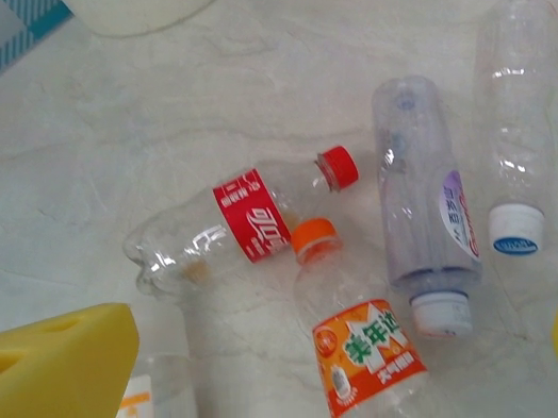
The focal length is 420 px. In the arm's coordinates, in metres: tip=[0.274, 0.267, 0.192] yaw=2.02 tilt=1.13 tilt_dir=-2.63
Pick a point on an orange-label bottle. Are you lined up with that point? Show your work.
Orange-label bottle: pixel (367, 355)
Spot straight below the gripper: (382, 407)
Gap right in the image ≈ -0.005 m
Gap up in the image ≈ 0.021 m
Image right, in the arm's axes = (cos(yaw), sin(yaw)) = (cos(2.02), sin(2.02)) = (-0.434, 0.901)
Image up, in the arm's axes = (-sin(yaw), cos(yaw)) = (-0.901, -0.434)
Move = gap right · image right + gap up · image up = -0.005 · (-0.434, 0.901) + 0.021 · (-0.901, -0.434) = (-0.017, -0.014) m
Target = tip + move = (0.274, 0.267) + (-0.017, -0.014) = (0.257, 0.253) m
Distance to move = √((-0.017)² + (-0.014)²) = 0.022 m
Lined up (within 0.02 m)? 0.022 ≥ 0.02, so no
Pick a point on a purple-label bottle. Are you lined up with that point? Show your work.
Purple-label bottle: pixel (426, 196)
Spot straight below the gripper: (382, 407)
Gap right in the image ≈ 0.035 m
Gap up in the image ≈ 0.112 m
Image right, in the arm's axes = (cos(yaw), sin(yaw)) = (cos(2.02), sin(2.02)) = (-0.434, 0.901)
Image up, in the arm's axes = (-sin(yaw), cos(yaw)) = (-0.901, -0.434)
Move = gap right · image right + gap up · image up = 0.035 · (-0.434, 0.901) + 0.112 · (-0.901, -0.434) = (-0.116, -0.017) m
Target = tip + move = (0.274, 0.267) + (-0.116, -0.017) = (0.158, 0.250) m
Distance to move = √((-0.116)² + (-0.017)²) = 0.117 m
Lined up (within 0.02 m)? 0.117 ≥ 0.02, so no
